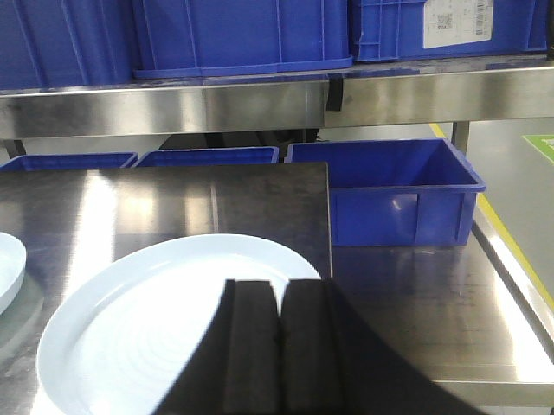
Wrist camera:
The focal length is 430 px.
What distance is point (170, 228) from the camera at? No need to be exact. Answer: Roughly 0.43 m.
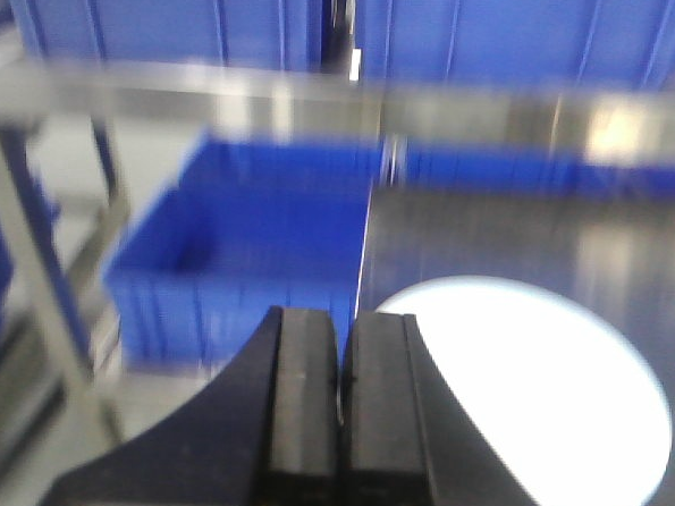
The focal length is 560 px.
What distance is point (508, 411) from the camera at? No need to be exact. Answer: Roughly 0.37 m.
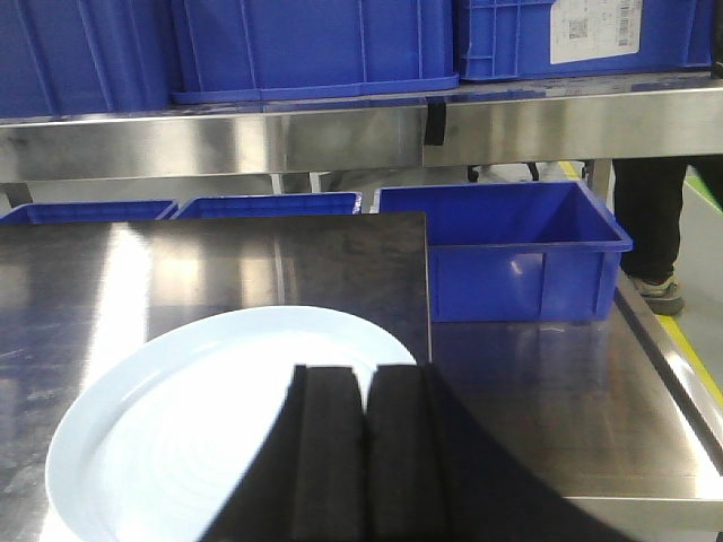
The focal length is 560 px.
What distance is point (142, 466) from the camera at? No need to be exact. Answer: Roughly 0.28 m.
